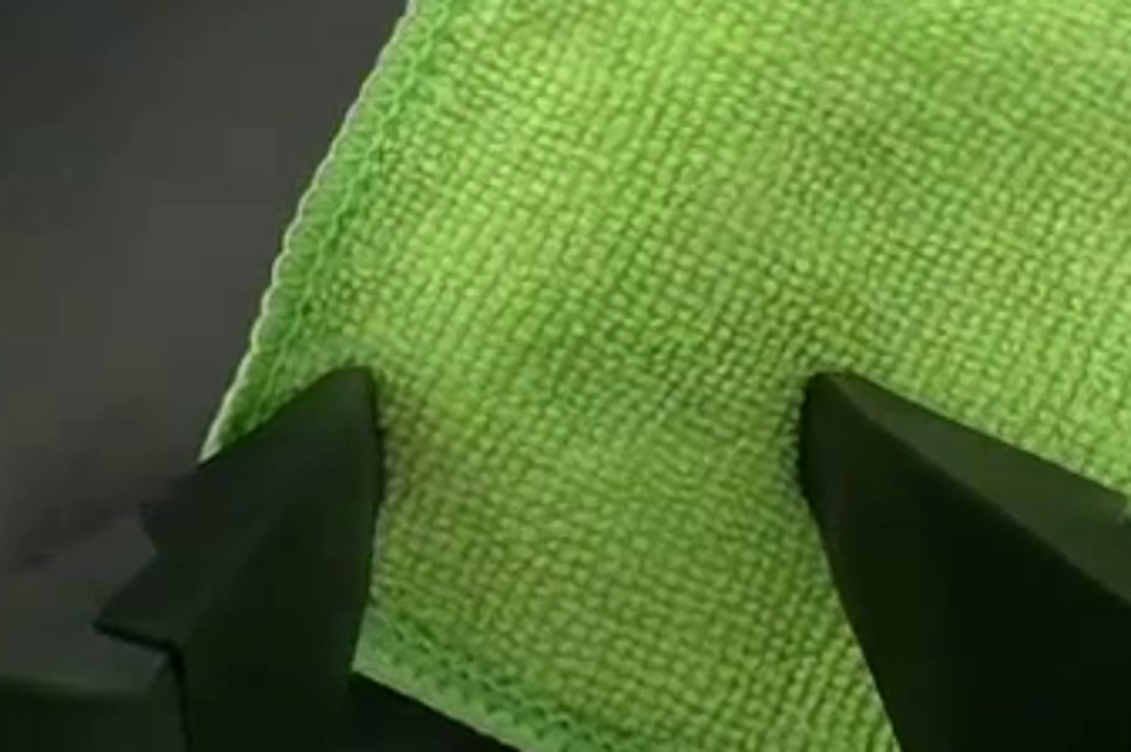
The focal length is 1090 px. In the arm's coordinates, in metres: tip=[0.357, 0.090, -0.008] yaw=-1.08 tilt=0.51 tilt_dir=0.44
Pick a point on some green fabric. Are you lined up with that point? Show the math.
Green fabric: pixel (978, 48)
Going straight down, the gripper lands at: (597, 444)
Gap right in the image ≈ 0.040 m
Gap up in the image ≈ 0.041 m
Image right, in the arm's axes = (cos(yaw), sin(yaw)) = (cos(-1.08), sin(-1.08)) = (0.471, -0.882)
Image up, in the arm's axes = (-sin(yaw), cos(yaw)) = (0.882, 0.471)
Move = gap right × image right + gap up × image up = 0.040 × (0.471, -0.882) + 0.041 × (0.882, 0.471) = (0.055, -0.016) m
Goal = tip + move = (0.357, 0.090) + (0.055, -0.016) = (0.412, 0.074) m
Length of the move = √(0.055² + (-0.016)²) = 0.057 m
Lined up (within 0.02 m)? 0.057 ≥ 0.02, so no
